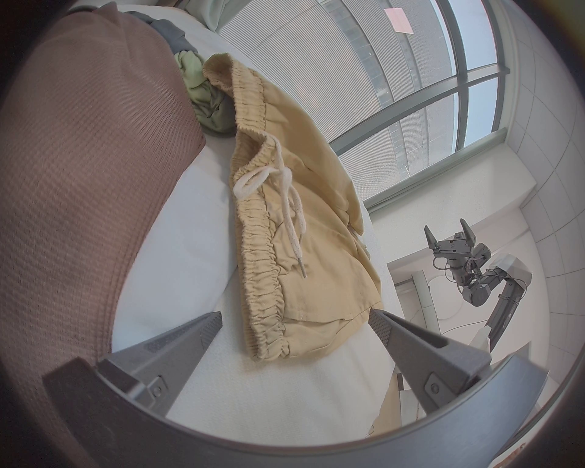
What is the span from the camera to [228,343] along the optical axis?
8.1 cm

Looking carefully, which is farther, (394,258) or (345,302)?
(394,258)

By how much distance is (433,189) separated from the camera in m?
1.58

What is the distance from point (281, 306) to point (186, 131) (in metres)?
0.15

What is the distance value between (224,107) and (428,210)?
2336 mm

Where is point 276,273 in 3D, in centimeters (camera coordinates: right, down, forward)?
(-1.2, 3.0, 12.0)

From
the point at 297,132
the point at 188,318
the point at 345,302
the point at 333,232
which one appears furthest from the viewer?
the point at 333,232

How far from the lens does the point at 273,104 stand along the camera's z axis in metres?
0.12

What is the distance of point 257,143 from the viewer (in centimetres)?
12.9

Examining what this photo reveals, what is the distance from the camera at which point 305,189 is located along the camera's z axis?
0.664 ft

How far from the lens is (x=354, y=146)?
128.9 cm

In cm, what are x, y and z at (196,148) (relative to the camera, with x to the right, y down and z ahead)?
(-7.8, -7.0, 10.7)

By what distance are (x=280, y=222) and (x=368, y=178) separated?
6.316ft

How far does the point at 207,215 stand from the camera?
99 mm

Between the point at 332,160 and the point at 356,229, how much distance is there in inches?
8.79

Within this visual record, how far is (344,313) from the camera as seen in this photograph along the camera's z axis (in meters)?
0.20

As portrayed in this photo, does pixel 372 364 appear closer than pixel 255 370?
No

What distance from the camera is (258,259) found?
0.366 feet

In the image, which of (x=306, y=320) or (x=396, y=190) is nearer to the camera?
(x=306, y=320)

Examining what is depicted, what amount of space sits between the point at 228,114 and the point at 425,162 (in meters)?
2.37

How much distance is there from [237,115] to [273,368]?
0.663 ft

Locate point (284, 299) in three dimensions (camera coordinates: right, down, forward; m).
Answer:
(-0.006, 0.051, 0.117)

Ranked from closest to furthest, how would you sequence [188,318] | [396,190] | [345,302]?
[188,318]
[345,302]
[396,190]
